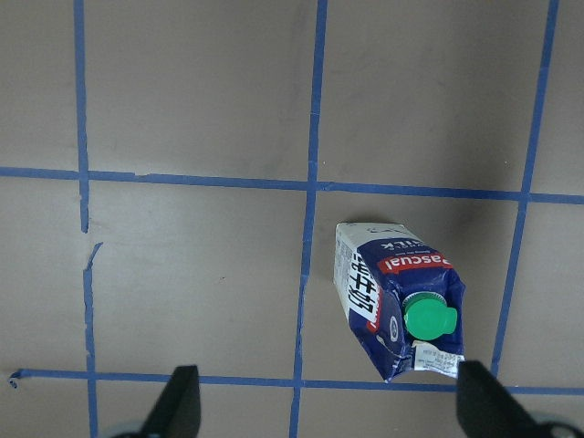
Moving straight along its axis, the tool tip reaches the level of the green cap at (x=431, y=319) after 13.0 cm.
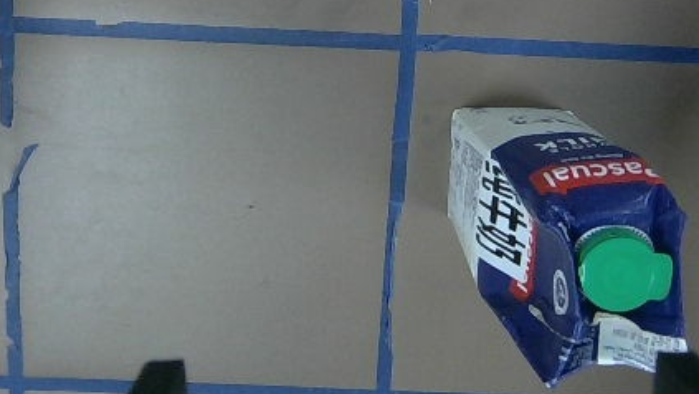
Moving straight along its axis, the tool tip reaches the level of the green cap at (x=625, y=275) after 13.6 cm.
